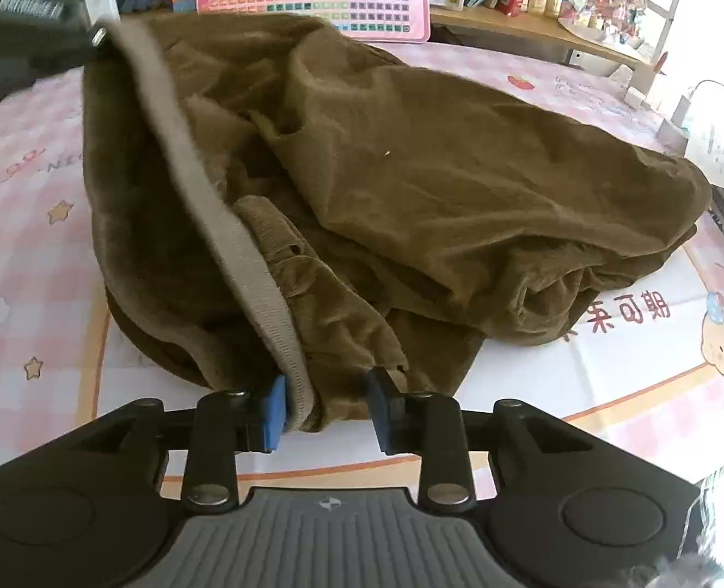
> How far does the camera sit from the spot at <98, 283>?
approximately 23.3 cm
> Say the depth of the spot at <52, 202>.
approximately 27.1 cm
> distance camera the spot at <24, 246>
approximately 24.2 cm
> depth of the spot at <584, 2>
approximately 48.2 cm
